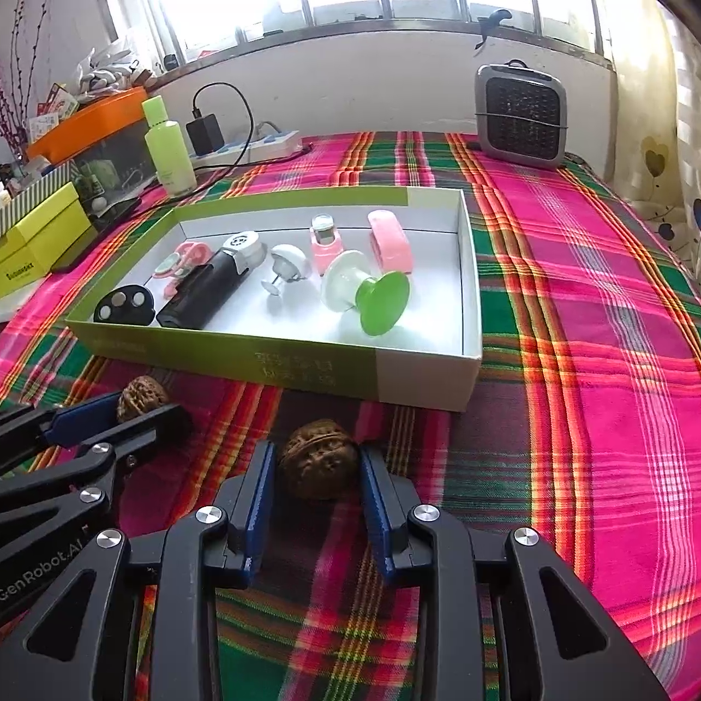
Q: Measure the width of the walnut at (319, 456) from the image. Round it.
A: 0.03 m
